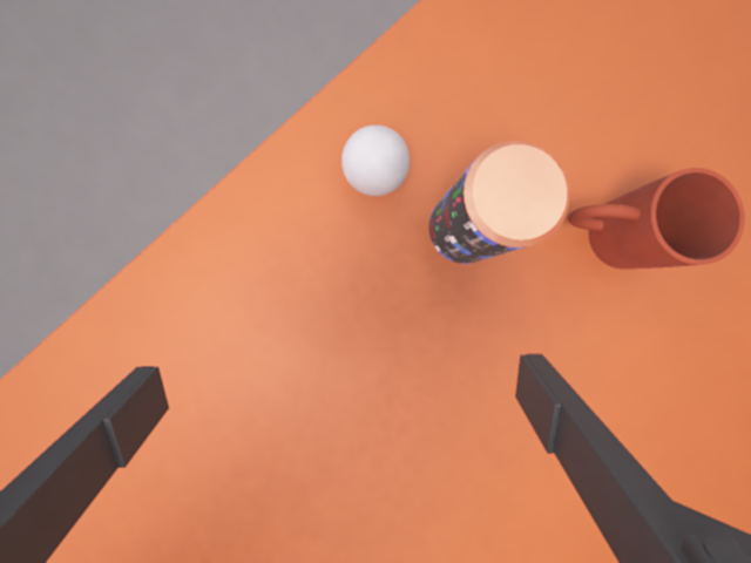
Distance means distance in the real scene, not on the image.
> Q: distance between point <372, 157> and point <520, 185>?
About 116 millimeters
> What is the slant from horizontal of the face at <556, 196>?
About 0 deg
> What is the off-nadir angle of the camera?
About 4 deg
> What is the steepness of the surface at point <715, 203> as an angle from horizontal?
About 89 deg
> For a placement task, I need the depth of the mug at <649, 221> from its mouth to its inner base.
About 76 millimeters
